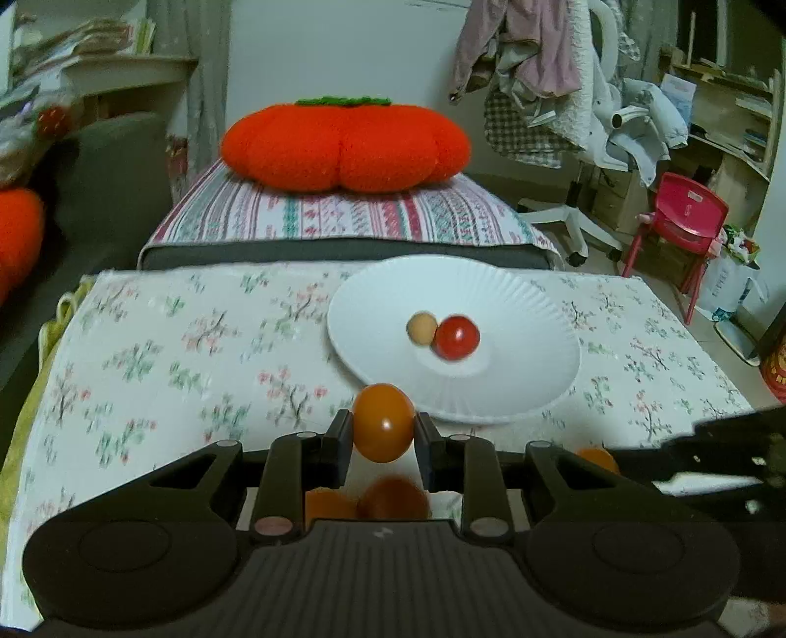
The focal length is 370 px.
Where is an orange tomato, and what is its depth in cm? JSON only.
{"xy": [383, 412], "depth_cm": 14.7}
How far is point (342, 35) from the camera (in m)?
1.317
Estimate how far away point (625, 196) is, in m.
1.566
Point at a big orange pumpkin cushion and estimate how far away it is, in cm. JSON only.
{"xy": [288, 147], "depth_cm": 38.1}
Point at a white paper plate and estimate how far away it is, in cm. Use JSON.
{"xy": [525, 362], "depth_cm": 29.5}
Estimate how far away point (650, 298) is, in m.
0.471
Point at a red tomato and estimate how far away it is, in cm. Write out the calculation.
Location: (457, 337)
Edge pixels: (439, 355), (472, 322)
Apparent size = √((472 − 439)² + (355 − 322)²) = 47 px
True size ≈ 3.9 cm
Distance = focal length × true size / apparent size = 370 × 3.9 / 47 = 30.7 cm
